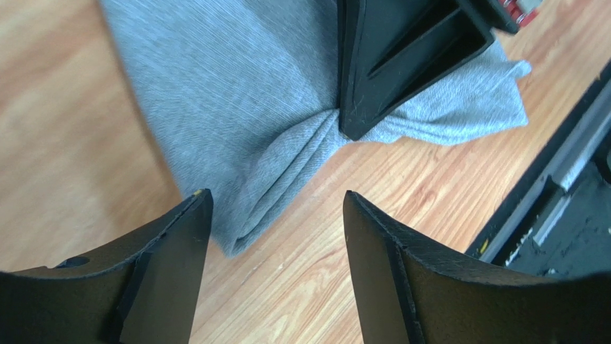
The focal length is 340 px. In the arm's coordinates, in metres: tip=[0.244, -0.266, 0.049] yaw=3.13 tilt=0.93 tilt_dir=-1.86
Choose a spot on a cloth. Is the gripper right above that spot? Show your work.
Cloth: pixel (224, 28)
Spot straight below the gripper: (261, 195)
Gap right in the picture: about -0.017 m
Gap up in the picture: about 0.085 m
Picture right, in the arm's axes = (cos(yaw), sin(yaw)) = (cos(3.13), sin(3.13)) = (-1.000, 0.012)
Picture up, in the arm's axes = (-sin(yaw), cos(yaw)) = (-0.012, -1.000)
Move = gap right * picture right + gap up * picture up = -0.017 * (-1.000, 0.012) + 0.085 * (-0.012, -1.000) = (0.016, -0.085) m
Target = tip + move = (0.244, -0.266) + (0.016, -0.085) = (0.260, -0.351) m
Distance to move = sqrt(0.016^2 + (-0.085)^2) = 0.086 m
Lined up (within 0.02 m)? 0.086 >= 0.02, so no
